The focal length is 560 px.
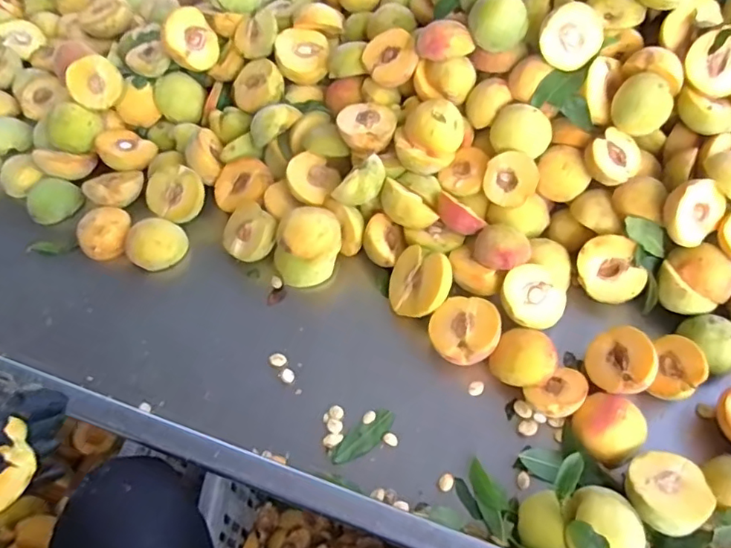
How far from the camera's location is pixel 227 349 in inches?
21.59

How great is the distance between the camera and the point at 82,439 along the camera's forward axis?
826 millimetres

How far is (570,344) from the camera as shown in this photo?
548 mm

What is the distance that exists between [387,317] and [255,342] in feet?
0.428

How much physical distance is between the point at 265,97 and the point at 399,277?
27.2cm

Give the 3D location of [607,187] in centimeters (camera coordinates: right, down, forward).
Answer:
(24.7, -8.8, 54.4)

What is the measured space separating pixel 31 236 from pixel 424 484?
0.511 metres

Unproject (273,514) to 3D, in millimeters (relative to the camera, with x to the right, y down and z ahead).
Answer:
(-116, 312, 730)

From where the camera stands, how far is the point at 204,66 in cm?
69.4

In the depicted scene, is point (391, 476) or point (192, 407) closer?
point (391, 476)

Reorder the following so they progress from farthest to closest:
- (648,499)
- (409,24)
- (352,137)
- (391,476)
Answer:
1. (409,24)
2. (352,137)
3. (391,476)
4. (648,499)

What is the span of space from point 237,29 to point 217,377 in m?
0.415

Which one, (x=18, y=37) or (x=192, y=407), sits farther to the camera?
(x=18, y=37)

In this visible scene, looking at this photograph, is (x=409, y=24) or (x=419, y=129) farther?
(x=409, y=24)

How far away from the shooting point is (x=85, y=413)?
0.464m

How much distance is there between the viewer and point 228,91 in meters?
0.706

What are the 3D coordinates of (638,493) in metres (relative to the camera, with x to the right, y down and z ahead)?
(0.207, 0.165, 0.398)

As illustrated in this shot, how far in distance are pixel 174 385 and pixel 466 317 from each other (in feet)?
0.909

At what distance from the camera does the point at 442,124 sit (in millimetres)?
542

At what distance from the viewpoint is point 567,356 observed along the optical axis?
510 mm

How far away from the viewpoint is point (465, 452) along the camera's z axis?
47.1cm

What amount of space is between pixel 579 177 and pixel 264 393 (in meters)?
0.374

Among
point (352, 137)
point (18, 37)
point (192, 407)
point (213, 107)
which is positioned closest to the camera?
point (192, 407)
